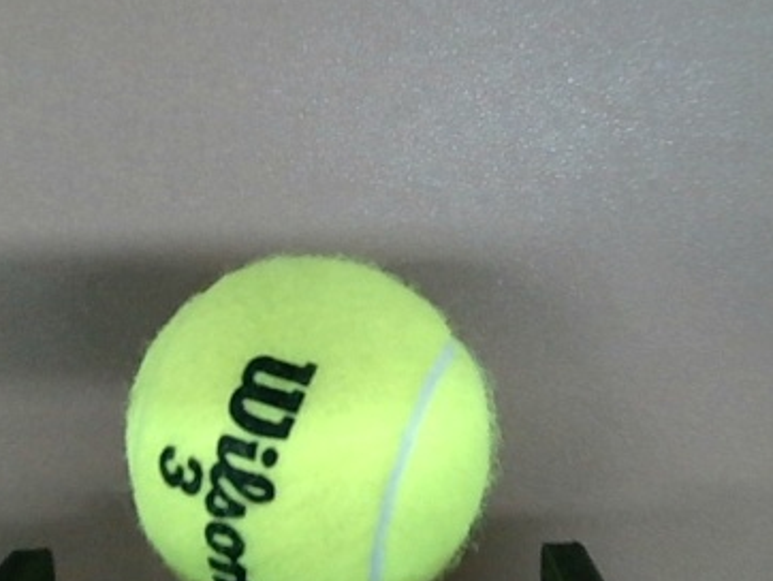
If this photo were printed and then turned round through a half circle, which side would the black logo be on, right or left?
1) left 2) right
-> 2) right
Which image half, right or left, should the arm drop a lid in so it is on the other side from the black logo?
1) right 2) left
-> 1) right
